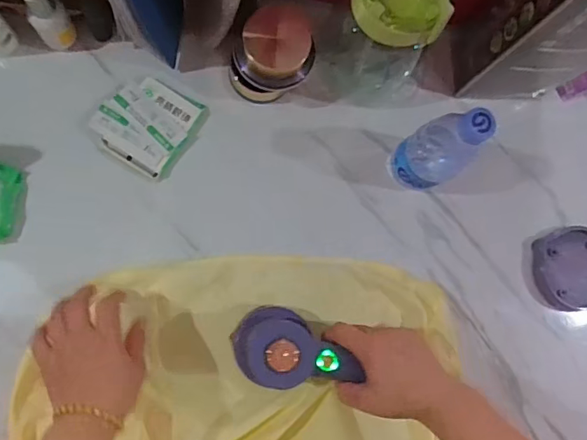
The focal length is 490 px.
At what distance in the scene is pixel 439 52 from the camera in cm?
62.1

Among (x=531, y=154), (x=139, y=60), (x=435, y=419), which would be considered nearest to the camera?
(x=435, y=419)

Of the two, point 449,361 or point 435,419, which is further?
point 449,361

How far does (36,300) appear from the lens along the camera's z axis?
53.3 centimetres

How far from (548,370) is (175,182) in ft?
1.656

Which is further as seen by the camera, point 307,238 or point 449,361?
point 307,238

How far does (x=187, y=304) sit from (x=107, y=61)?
29.9 cm

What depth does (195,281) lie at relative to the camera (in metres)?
0.550

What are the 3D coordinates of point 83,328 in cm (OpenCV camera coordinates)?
(-19.5, 10.1, 44.5)

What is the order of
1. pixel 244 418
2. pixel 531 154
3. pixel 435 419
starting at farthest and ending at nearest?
pixel 531 154 > pixel 244 418 > pixel 435 419

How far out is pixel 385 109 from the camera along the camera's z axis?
616 mm

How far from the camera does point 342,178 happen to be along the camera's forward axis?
593mm

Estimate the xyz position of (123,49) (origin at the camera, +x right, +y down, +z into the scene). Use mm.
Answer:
(-200, -200, 576)

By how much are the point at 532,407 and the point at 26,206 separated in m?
0.636

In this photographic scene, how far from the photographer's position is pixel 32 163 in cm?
54.5

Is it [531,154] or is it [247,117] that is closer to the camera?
[247,117]

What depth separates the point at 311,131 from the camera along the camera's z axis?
1.957 feet

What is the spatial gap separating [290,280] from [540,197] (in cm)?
33.0

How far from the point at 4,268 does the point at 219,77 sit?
325 mm

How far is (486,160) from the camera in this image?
61.3cm

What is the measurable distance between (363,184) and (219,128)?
0.183 metres

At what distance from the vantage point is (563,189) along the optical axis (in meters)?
0.649

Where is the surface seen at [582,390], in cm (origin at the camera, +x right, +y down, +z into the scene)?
(36.1, 21.4, 62.8)
